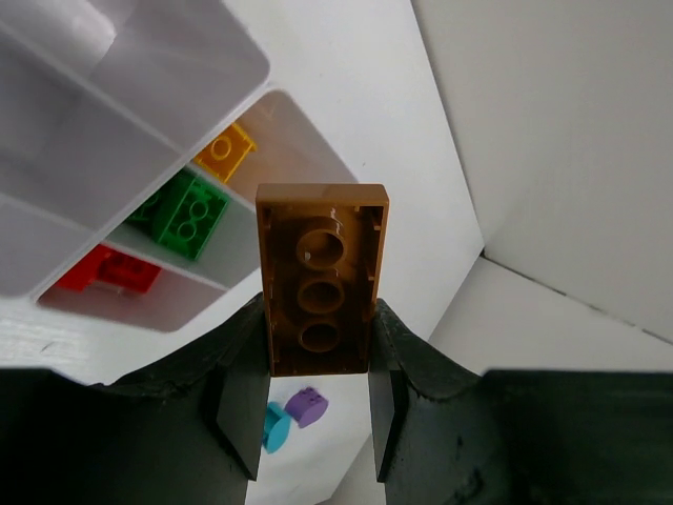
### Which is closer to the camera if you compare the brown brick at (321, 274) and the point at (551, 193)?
brown brick at (321, 274)

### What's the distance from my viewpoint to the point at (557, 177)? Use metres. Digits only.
0.537

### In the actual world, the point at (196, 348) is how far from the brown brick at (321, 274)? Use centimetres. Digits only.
4.0

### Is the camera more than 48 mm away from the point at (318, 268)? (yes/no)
yes

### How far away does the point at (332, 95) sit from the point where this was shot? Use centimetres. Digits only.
38.6

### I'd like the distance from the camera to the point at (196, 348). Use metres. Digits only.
0.092

